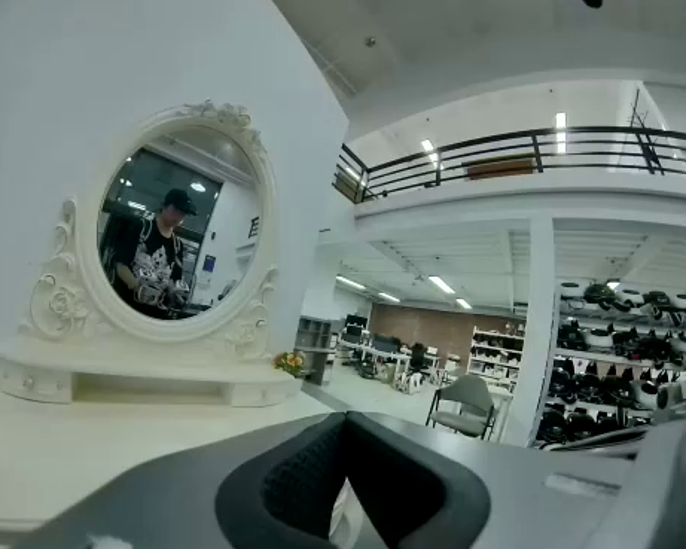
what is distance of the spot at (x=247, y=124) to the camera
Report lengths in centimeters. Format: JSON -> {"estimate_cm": 60}
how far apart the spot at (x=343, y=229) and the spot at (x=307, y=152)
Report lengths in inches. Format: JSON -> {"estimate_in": 100}
